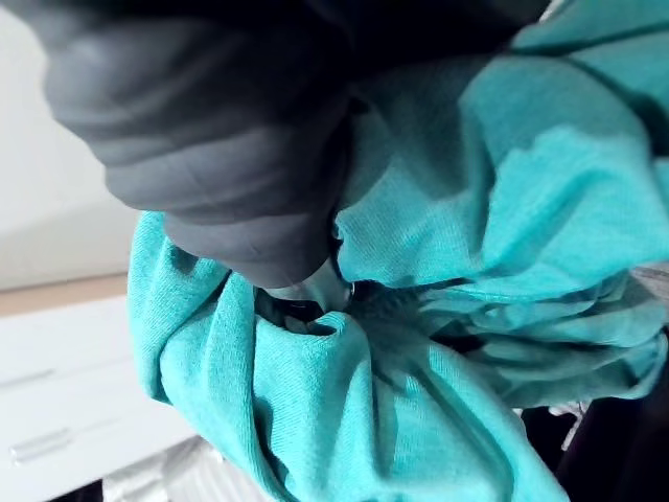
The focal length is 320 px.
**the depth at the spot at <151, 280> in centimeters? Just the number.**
9.9

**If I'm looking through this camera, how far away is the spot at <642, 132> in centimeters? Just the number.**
6.1

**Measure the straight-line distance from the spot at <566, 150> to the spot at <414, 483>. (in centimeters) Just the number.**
8.6

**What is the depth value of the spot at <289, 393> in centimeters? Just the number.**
8.0

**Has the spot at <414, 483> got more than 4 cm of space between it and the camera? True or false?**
True.

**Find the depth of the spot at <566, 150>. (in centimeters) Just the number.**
6.6

